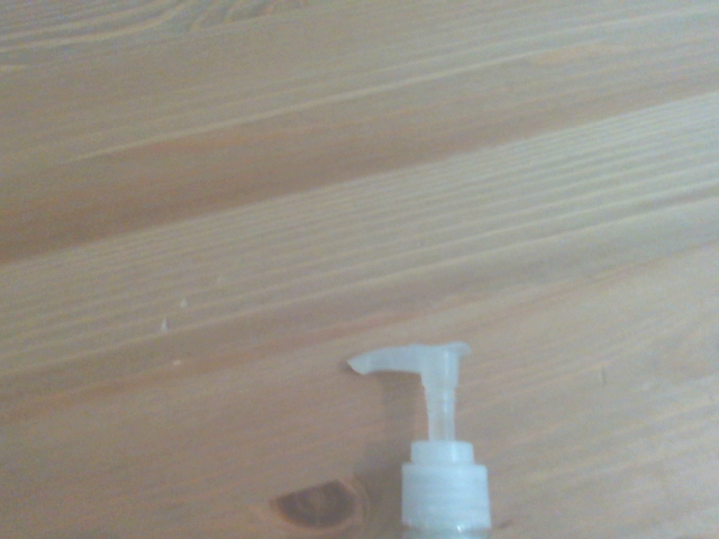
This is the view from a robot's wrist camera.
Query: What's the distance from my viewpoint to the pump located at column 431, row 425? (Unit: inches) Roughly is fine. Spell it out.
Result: Nine inches.
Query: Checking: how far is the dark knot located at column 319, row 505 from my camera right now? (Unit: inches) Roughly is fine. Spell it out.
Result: Nine inches.
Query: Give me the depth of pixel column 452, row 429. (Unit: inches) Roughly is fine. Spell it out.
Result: Nine inches.
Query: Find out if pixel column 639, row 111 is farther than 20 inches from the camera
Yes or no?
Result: No.
